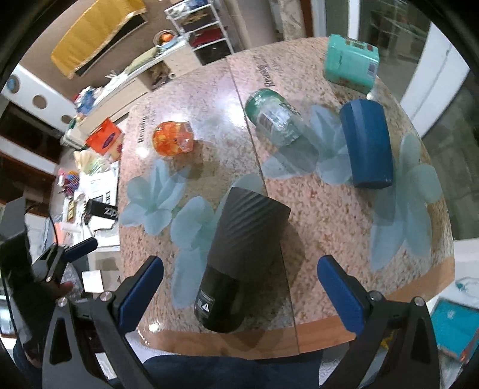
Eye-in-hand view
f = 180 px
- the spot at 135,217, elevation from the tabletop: 0.0 inches.
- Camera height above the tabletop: 9.9 inches.
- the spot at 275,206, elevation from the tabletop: 2.7 inches.
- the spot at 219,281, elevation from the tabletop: 2.8 inches.
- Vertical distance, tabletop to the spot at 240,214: 2.9 inches.
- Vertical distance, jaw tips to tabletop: 4.8 inches.
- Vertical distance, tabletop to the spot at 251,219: 2.9 inches.
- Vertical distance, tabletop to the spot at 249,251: 2.7 inches.
